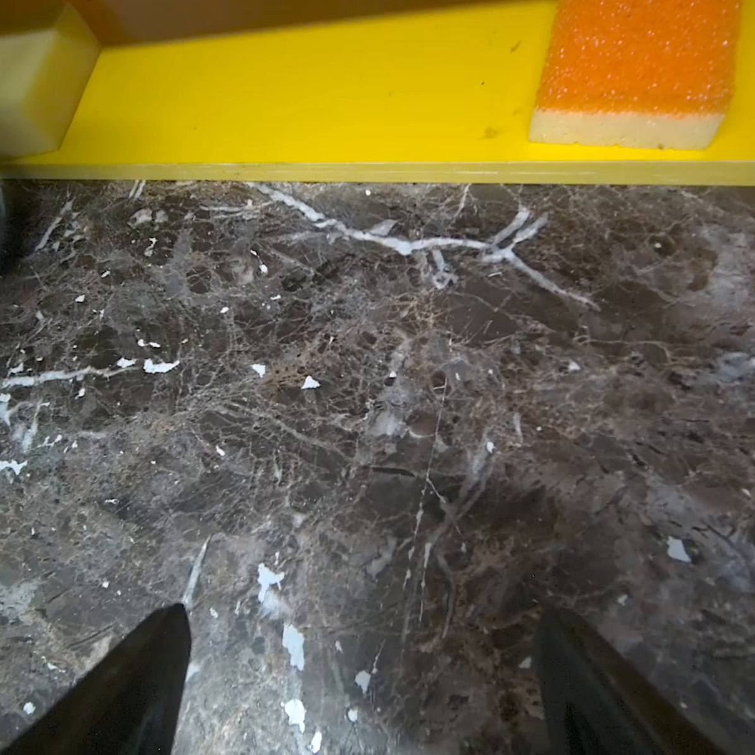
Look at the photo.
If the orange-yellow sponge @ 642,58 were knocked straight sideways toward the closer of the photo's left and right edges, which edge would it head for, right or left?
Right
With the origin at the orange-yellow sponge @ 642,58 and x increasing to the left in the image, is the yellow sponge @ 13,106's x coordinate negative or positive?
Positive
